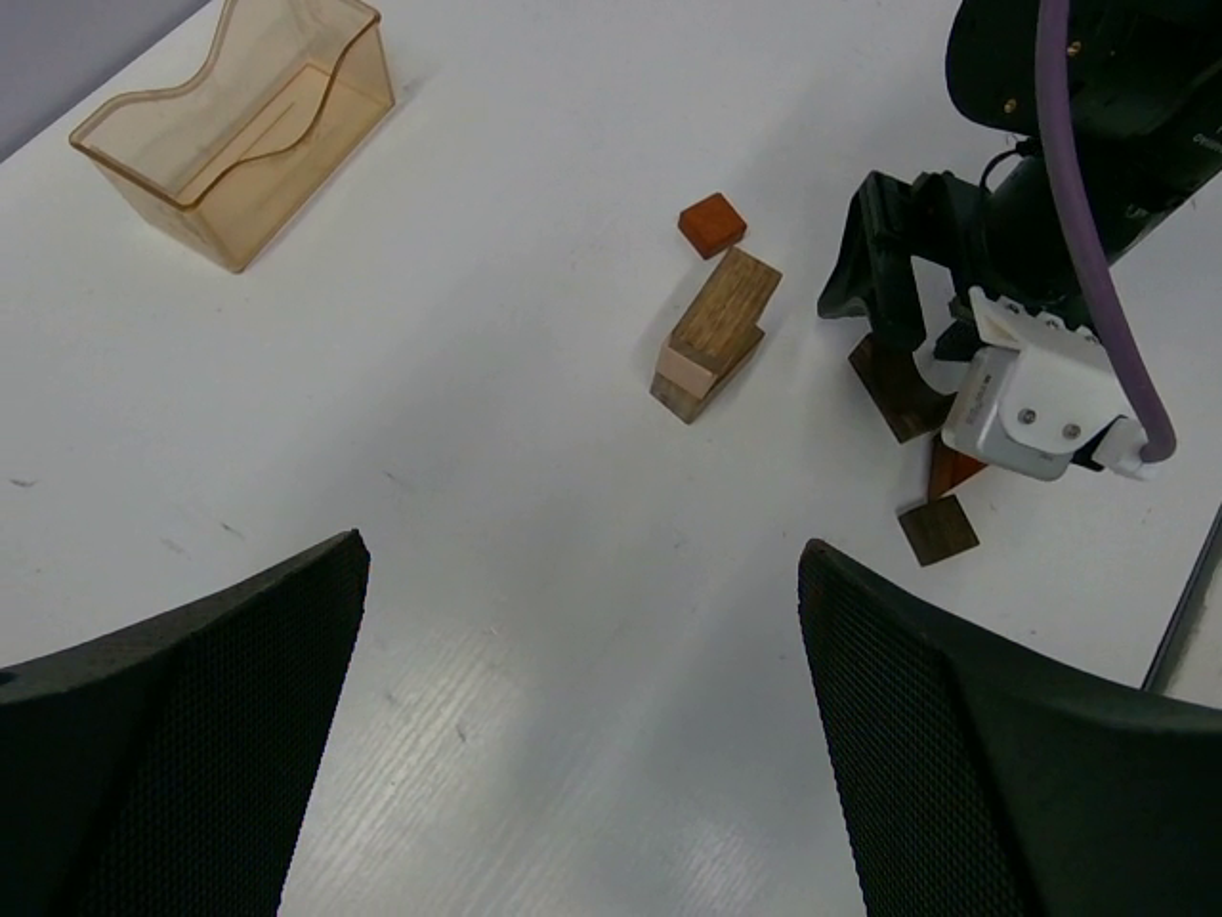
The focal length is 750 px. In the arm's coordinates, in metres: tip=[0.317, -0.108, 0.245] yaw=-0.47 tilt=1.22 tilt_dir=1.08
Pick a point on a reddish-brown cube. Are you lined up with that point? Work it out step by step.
Reddish-brown cube: at (711, 224)
Going straight down, the gripper lands at: (580, 657)
Error right in the picture ≈ 0.072 m
Error up in the picture ≈ 0.249 m
Picture right, in the arm's axes = (cos(yaw), sin(yaw)) = (cos(-0.47), sin(-0.47)) = (0.892, -0.453)
Picture up, in the arm's axes = (-sin(yaw), cos(yaw)) = (0.453, 0.892)
Move = error right * picture right + error up * picture up = 0.072 * (0.892, -0.453) + 0.249 * (0.453, 0.892) = (0.177, 0.189) m
Target = tip + move = (0.317, -0.108) + (0.177, 0.189) = (0.494, 0.081) m
Distance to move = sqrt(0.177^2 + 0.189^2) = 0.259 m
Lined up (within 0.02 m)? 0.259 >= 0.02, so no
